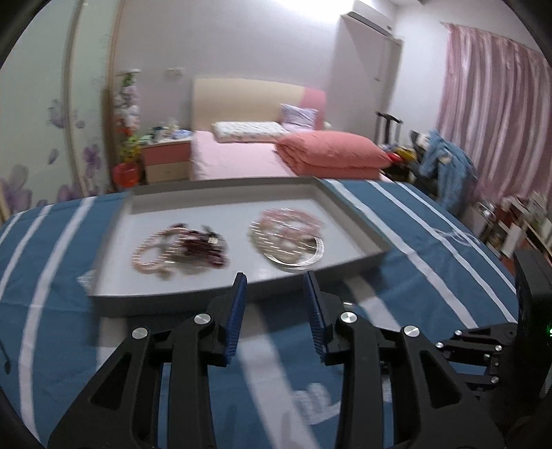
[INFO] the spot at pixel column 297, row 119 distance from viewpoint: 2.06 meters
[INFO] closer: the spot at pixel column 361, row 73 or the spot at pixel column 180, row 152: the spot at pixel column 180, row 152
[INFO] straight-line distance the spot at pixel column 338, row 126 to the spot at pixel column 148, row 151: 2.23 meters
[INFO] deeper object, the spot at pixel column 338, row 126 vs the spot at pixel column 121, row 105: the spot at pixel column 338, row 126
